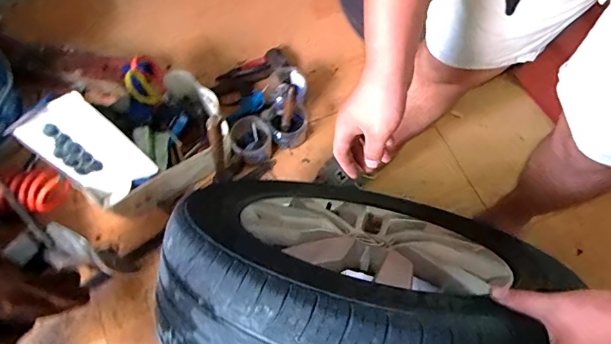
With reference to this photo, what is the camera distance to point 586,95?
23.53 inches

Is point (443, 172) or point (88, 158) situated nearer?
point (88, 158)

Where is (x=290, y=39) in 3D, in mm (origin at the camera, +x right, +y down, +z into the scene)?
(-47, -407, 1270)

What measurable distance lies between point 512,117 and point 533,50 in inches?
24.03

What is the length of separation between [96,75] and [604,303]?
116.7 centimetres

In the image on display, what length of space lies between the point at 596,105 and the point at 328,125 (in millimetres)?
663

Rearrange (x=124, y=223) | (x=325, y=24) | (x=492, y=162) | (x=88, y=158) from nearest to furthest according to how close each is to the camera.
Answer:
1. (x=88, y=158)
2. (x=124, y=223)
3. (x=492, y=162)
4. (x=325, y=24)

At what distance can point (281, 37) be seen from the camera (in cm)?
126.8

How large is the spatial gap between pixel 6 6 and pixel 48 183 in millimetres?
769

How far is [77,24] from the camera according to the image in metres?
1.24

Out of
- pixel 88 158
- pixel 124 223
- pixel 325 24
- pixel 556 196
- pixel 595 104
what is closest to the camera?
pixel 595 104

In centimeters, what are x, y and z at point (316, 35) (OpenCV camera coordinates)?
(3.2, -42.4, 128.5)

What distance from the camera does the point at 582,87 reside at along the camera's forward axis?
0.60 metres

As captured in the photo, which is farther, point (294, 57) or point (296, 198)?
point (294, 57)

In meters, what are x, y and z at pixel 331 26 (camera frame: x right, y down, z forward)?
(0.081, -0.459, 1.302)

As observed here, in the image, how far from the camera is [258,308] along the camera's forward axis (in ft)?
1.36

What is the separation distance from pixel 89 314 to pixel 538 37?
42.29 inches

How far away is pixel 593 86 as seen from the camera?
1.924 ft

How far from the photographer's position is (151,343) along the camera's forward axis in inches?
39.78

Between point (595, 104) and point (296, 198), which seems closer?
point (595, 104)

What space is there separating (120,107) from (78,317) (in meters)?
0.52

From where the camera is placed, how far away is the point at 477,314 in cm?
41.2

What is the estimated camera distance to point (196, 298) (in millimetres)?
465
